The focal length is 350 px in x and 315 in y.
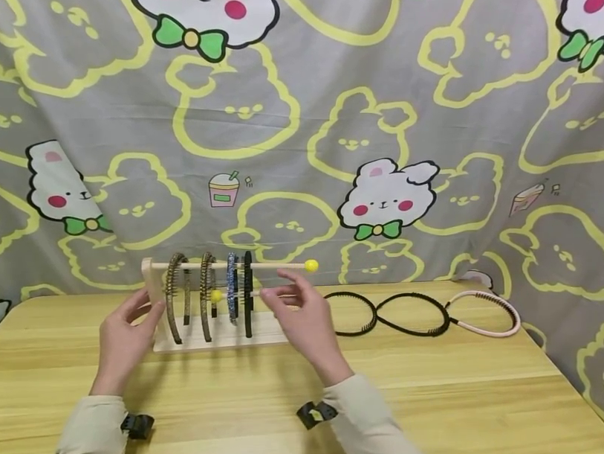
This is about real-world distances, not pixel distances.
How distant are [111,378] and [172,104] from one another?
437mm

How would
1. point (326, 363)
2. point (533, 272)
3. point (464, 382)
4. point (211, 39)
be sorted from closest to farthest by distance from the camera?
point (326, 363) → point (211, 39) → point (464, 382) → point (533, 272)

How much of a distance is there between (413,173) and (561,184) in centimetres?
23.8

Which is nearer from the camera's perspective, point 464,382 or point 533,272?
point 464,382

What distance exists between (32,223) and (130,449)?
44.0 centimetres

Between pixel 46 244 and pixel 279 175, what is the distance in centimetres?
45.5

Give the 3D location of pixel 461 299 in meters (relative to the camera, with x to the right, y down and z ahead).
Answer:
(0.340, 0.172, 0.735)

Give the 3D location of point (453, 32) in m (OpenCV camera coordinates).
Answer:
(0.240, -0.341, 0.553)

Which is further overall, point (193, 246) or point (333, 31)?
point (193, 246)

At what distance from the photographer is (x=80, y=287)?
699 mm

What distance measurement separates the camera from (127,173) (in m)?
0.570

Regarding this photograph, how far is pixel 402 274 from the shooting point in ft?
2.530

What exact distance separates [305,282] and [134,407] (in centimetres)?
33.7

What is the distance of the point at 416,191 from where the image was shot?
0.686 meters

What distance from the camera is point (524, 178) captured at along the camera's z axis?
59.1 centimetres

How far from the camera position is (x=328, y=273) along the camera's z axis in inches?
30.06

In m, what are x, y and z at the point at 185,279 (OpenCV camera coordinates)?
(-0.207, 0.103, 0.609)

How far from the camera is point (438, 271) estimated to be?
0.782m

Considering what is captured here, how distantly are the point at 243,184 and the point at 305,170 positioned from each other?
4.66 inches

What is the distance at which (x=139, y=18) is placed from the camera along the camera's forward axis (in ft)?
1.541

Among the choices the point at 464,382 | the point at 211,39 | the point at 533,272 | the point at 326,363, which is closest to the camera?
the point at 326,363

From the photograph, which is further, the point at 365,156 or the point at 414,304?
the point at 414,304

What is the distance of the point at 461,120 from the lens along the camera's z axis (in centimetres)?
62.6
